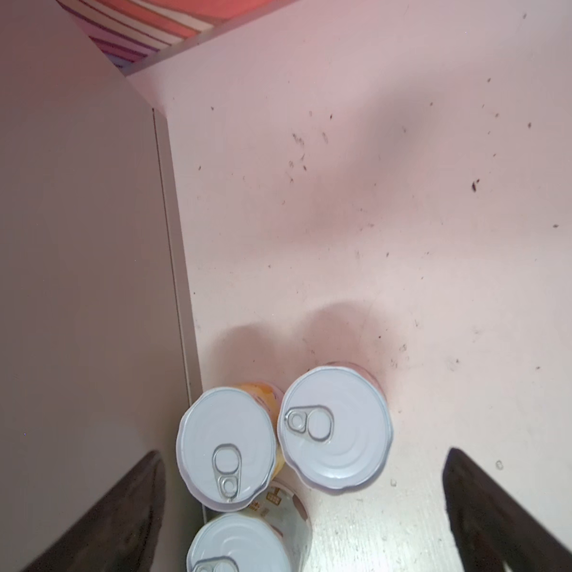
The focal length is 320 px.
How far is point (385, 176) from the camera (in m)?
0.29
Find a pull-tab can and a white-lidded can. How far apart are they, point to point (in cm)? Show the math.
Pull-tab can: at (229, 457), depth: about 22.1 cm
White-lidded can: at (334, 427), depth: about 20.9 cm
Difference across the image: about 7.5 cm
Depth difference = 22.1 - 20.9 = 1.2 cm
Total distance = sqrt(difference across the image^2 + depth difference^2) = sqrt(7.5^2 + 1.2^2) = 7.6 cm
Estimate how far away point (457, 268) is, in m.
0.27
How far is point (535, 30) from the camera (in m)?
0.28
